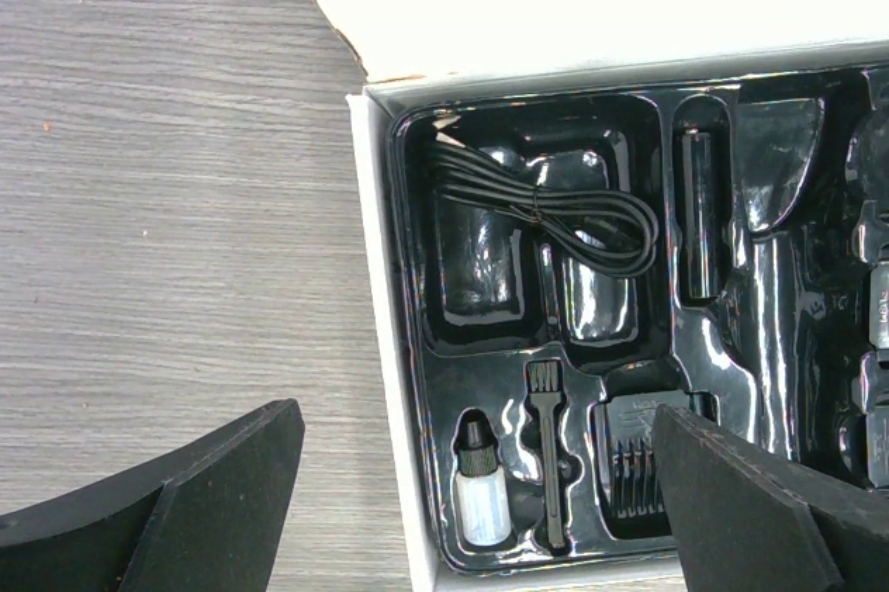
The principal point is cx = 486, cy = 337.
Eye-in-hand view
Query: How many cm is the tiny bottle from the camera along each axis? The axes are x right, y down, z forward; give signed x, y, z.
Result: (-0.3, 6.1, 25.2)
